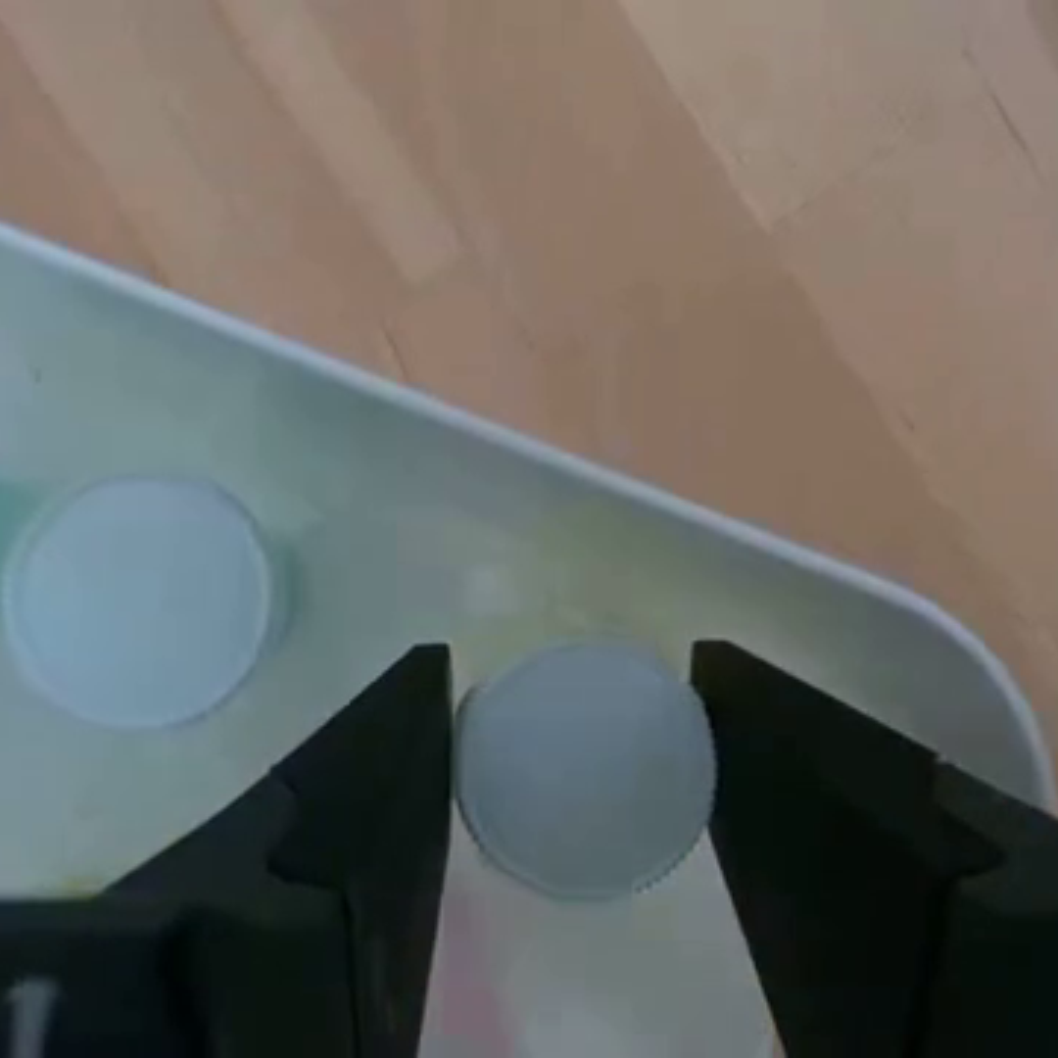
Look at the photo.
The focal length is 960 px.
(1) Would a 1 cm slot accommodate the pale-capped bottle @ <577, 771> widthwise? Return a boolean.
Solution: False
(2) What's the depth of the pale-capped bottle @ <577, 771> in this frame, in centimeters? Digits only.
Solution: 9
